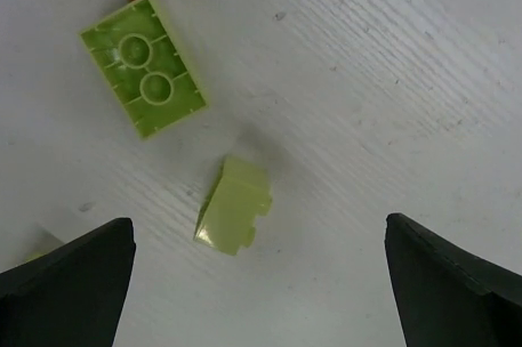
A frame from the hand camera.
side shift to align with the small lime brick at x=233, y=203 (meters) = 0.012 to the left
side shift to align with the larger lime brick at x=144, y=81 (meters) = 0.046 to the left
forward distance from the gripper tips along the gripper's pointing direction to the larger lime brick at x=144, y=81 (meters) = 0.058
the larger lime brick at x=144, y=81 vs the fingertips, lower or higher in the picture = higher
